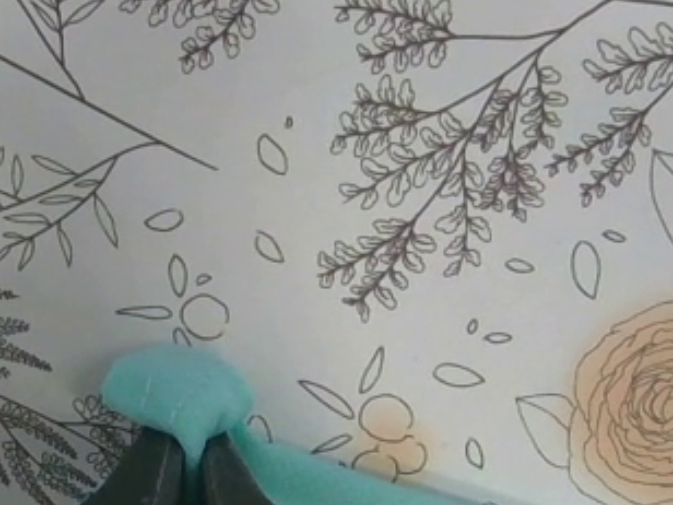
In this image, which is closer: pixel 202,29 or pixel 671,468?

Pixel 202,29.

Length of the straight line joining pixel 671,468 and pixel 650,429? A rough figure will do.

Around 9 mm.

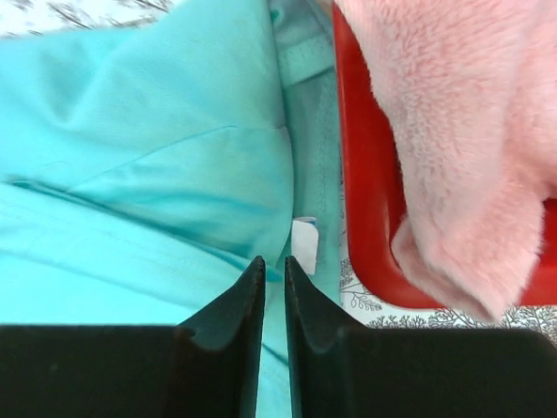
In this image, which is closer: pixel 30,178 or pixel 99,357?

Pixel 99,357.

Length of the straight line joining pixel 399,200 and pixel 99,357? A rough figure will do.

Around 86 mm.

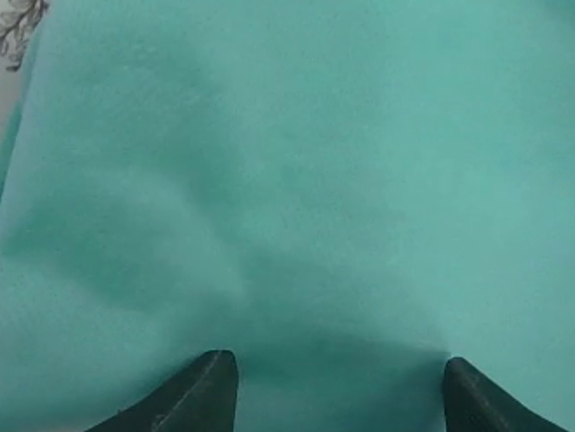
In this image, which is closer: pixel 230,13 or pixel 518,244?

Pixel 230,13.

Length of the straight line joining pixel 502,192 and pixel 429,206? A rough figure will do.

Around 19 mm.

